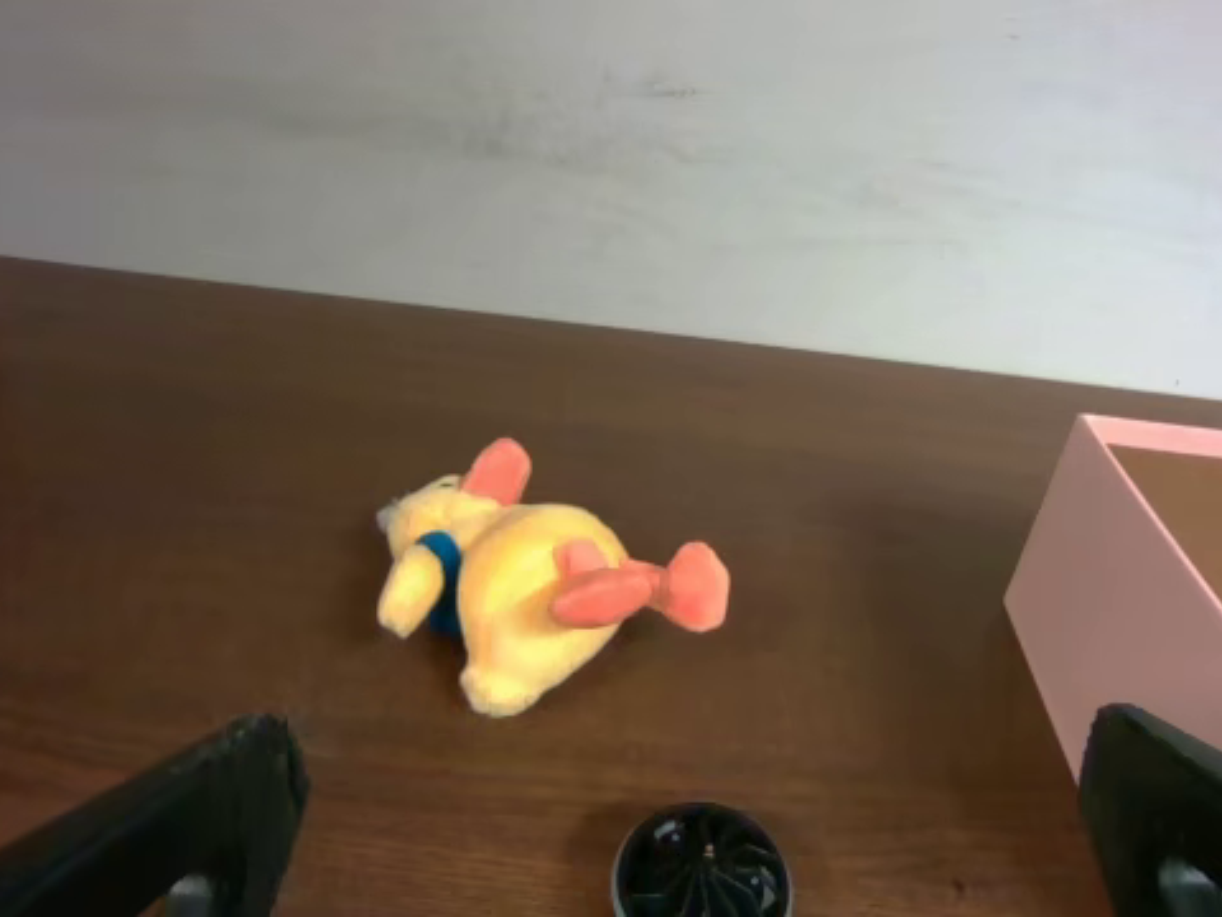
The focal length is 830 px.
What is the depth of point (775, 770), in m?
0.298
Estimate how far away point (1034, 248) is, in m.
0.578
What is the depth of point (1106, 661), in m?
0.298
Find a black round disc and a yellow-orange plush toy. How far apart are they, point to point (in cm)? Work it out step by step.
Black round disc: pixel (698, 862), depth ≈ 24.1 cm
Yellow-orange plush toy: pixel (518, 574), depth ≈ 29.5 cm
Gap across the image ≈ 10.0 cm
Depth gap = 29.5 - 24.1 = 5.4 cm
Straight-line distance = √(gap across the image² + depth gap²) = √(10.0² + 5.4²) = 11.4 cm
